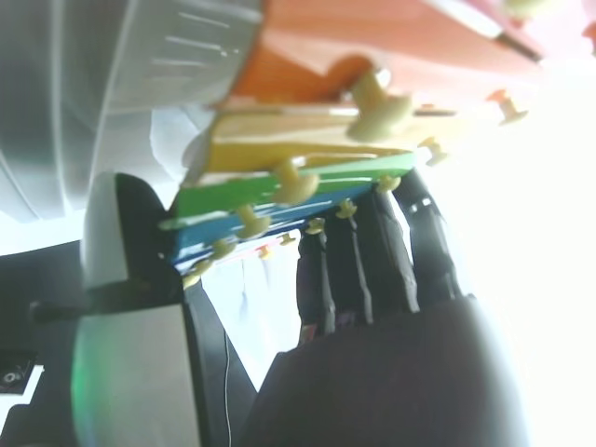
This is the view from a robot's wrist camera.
Input: depth from camera for the point at (250, 269)
Output: Roughly 426 millimeters.
Input: Roughly how far is the point at (250, 269) from the point at (288, 282) in the actual scene?
Output: Roughly 65 millimeters.
Input: Quick one: depth of the point at (288, 282)?
Output: Roughly 398 millimeters.
